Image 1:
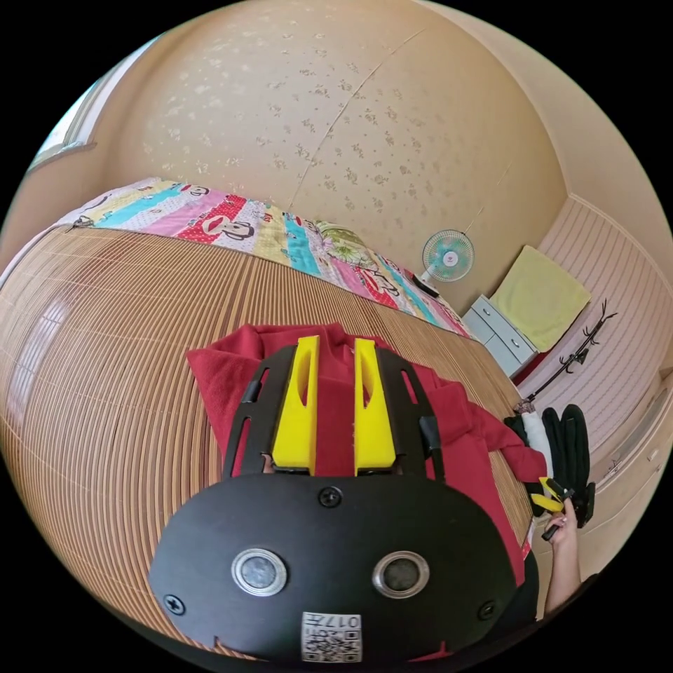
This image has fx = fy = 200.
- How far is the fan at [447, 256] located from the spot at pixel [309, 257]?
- The fan at [447, 256] and the spot at pixel [309, 257] are 114.4 cm apart.
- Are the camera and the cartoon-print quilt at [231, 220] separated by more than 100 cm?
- No
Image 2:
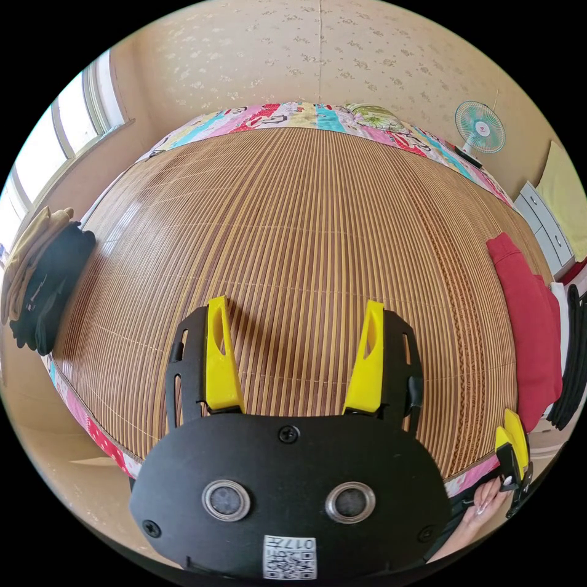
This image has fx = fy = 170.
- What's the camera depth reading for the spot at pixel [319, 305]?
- The spot at pixel [319, 305] lies at roughly 19.2 cm from the camera.
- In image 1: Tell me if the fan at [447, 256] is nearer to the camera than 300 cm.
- Yes
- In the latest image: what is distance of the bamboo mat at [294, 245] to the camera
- The camera sees the bamboo mat at [294, 245] at a depth of 23.0 cm.
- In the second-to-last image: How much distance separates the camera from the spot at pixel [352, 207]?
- The depth of the spot at pixel [352, 207] is 123.7 cm.
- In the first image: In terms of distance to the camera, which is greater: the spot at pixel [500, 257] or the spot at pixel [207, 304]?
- Of the spot at pixel [500, 257] and the spot at pixel [207, 304], the more distant from the viewpoint is the spot at pixel [500, 257].
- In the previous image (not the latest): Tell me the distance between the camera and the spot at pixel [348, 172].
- The spot at pixel [348, 172] appears at a camera distance of 104.5 cm.
